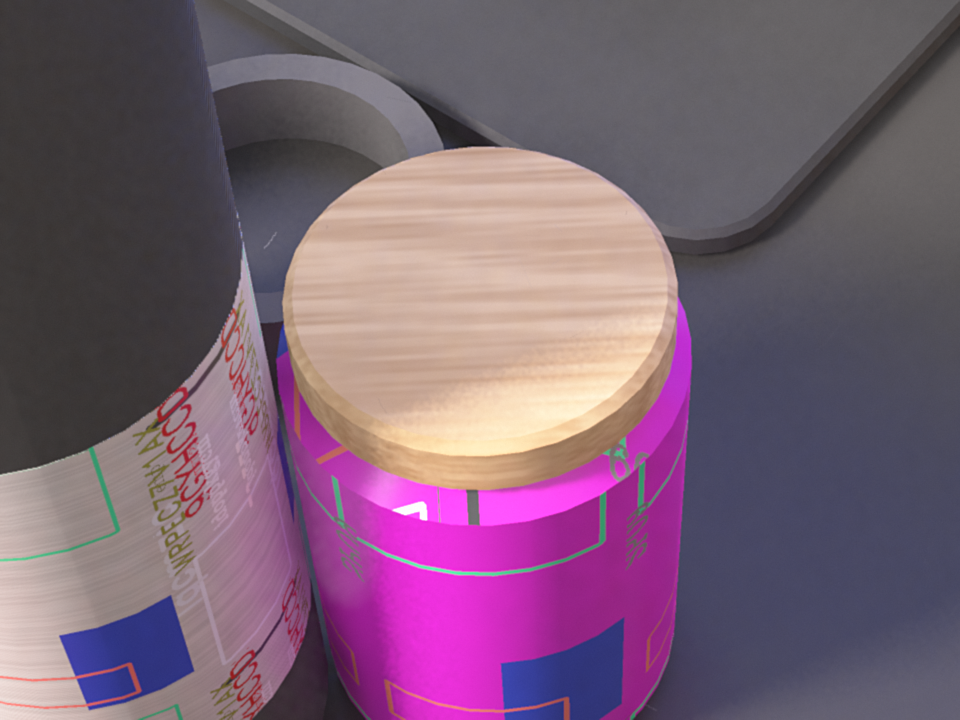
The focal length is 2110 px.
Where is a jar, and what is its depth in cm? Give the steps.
Pixel: (489, 437)
Edge pixels: (287, 433), (686, 433)
Span in pixels = 686 - 287 = 399 px
True span ≈ 7.8 cm
Distance = focal length · true span / span in pixels = 2110 · 7.8 / 399 = 41.2 cm
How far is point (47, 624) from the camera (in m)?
0.386
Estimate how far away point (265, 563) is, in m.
0.419
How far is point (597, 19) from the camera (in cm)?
61.2
